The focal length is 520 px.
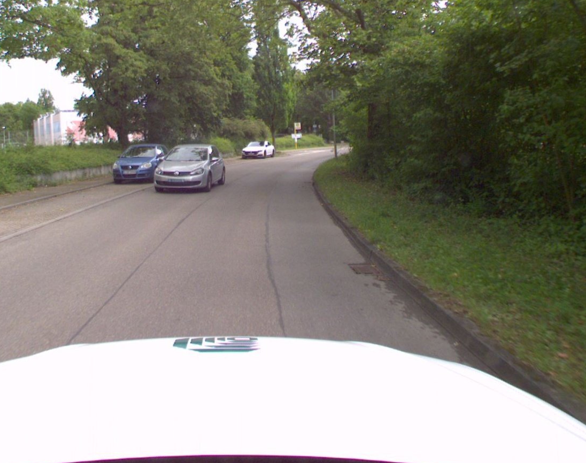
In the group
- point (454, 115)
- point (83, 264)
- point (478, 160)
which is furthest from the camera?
point (478, 160)

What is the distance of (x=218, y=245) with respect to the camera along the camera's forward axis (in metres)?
7.86

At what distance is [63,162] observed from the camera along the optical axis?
60.6 ft

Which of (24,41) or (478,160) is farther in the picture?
(24,41)

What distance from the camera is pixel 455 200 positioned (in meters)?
10.5

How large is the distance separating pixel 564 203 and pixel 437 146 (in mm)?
3341

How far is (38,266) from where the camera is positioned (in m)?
6.28

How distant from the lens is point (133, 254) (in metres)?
7.13

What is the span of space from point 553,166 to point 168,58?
2270cm

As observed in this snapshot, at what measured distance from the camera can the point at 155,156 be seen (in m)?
19.2

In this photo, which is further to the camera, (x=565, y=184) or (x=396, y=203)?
(x=396, y=203)

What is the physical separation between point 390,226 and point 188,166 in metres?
9.06

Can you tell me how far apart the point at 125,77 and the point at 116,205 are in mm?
11492

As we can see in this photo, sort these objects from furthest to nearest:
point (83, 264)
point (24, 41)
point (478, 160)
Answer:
point (24, 41) → point (478, 160) → point (83, 264)

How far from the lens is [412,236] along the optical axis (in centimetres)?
745

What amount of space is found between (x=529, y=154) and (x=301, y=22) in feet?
26.4

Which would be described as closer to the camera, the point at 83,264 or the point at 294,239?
the point at 83,264

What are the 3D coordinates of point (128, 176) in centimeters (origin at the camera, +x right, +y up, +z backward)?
(-614, 195, -1840)

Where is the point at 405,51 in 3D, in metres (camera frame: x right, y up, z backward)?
(1.80, 2.92, -8.52)

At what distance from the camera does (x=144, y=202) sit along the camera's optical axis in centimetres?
1303

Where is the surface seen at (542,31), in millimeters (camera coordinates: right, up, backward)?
(3712, 3004, -8165)

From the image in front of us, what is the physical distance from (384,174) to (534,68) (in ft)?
29.6

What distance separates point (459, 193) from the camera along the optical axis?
416 inches
